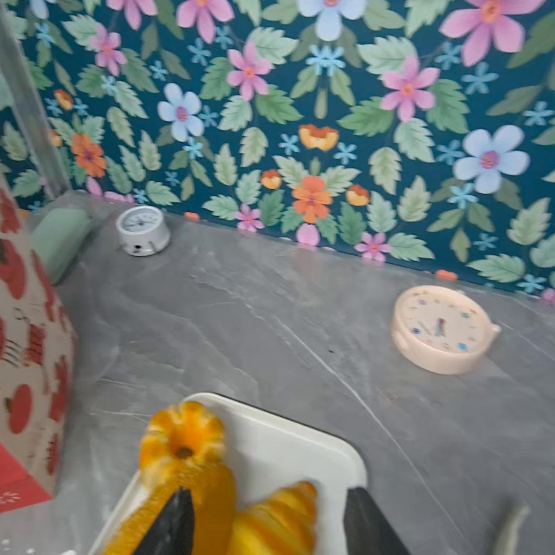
Does the TCP fall short of the tray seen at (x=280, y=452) after 40cm along its heading? Return a boolean.
False
Say whether the arm needs to shift left or right to align with the tray.
The answer is right.
